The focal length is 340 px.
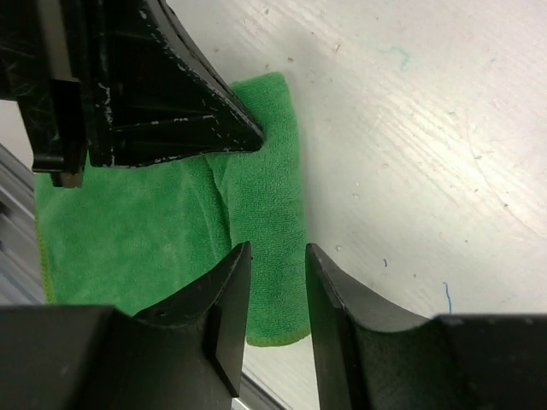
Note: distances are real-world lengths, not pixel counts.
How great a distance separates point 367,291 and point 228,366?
0.04 metres

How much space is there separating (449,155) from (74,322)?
20.7 cm

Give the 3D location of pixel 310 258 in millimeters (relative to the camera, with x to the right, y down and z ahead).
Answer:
(12, 18, 129)

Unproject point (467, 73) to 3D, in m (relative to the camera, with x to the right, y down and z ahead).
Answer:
(0.106, -0.077, 0.188)

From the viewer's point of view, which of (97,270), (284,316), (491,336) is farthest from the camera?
(97,270)

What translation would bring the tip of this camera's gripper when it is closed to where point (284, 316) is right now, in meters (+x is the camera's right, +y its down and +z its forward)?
(0.004, 0.041, 0.038)

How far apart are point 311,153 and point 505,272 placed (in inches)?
5.41

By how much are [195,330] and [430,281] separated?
0.19 meters

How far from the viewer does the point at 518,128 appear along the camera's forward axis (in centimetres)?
18.6

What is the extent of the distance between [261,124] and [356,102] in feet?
0.20

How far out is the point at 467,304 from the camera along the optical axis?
20.7 centimetres

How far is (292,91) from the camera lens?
8.32 inches

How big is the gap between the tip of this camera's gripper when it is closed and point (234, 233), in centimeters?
5.3

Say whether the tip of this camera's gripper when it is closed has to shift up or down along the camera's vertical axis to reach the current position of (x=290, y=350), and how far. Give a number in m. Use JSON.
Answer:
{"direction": "down", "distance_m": 0.082}

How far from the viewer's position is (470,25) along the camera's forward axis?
184 millimetres

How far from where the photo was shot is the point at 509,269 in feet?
0.65

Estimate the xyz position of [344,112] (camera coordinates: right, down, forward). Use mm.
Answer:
(40, -60, 206)

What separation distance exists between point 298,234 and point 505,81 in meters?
0.14

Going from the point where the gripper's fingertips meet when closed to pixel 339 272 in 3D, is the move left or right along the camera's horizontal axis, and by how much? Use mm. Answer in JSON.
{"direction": "right", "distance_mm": 20}

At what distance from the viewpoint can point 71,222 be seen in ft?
0.77

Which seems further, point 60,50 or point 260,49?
point 260,49

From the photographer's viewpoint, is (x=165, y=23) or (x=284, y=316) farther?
(x=284, y=316)

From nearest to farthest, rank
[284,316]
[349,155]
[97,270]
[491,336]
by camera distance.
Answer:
[491,336], [284,316], [349,155], [97,270]

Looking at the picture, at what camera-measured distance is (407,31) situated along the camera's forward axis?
0.629 ft

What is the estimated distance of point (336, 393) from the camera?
7.5 cm

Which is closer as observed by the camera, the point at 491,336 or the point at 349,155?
the point at 491,336

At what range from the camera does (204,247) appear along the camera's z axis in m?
0.22
